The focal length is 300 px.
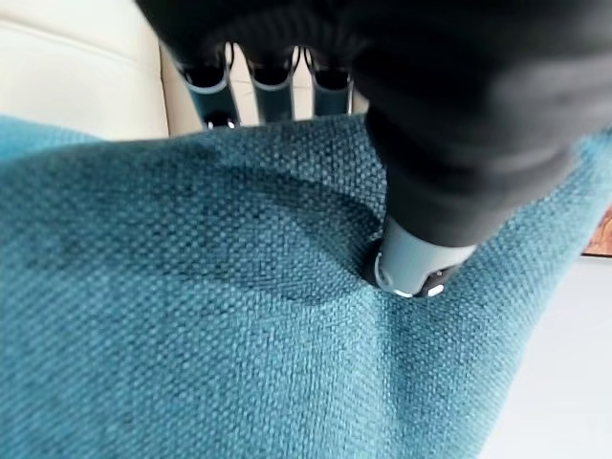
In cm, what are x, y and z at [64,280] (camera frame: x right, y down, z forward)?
(-7.3, 1.0, 8.9)

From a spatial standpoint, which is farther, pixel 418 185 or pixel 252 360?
pixel 252 360

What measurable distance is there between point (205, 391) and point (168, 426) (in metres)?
0.015

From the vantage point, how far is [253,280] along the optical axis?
10.2cm

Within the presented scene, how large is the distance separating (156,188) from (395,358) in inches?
4.21

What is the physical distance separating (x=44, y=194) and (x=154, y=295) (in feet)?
0.139

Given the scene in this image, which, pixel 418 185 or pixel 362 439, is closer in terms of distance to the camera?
pixel 418 185

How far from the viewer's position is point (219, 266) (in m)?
0.097

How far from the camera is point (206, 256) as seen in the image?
9.6cm

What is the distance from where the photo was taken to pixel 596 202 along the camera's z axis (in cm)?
11.3

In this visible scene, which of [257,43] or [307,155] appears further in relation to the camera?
[307,155]

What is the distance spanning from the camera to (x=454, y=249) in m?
0.076

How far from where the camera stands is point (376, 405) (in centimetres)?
12.2

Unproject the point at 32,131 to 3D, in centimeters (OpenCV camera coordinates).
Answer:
(-10.8, -4.4, 11.5)

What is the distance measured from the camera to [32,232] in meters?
0.087

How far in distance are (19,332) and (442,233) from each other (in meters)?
0.120

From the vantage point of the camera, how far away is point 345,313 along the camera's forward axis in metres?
0.113

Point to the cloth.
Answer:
(191, 315)
